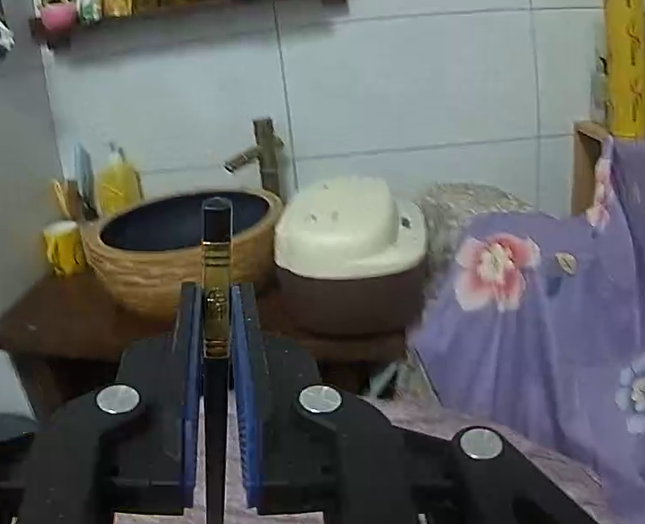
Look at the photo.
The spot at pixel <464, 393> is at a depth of 31 inches.
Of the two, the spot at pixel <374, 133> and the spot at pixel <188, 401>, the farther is the spot at pixel <374, 133>.
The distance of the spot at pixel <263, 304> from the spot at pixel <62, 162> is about 27 inches.
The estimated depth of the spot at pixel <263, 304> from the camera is 38 inches.
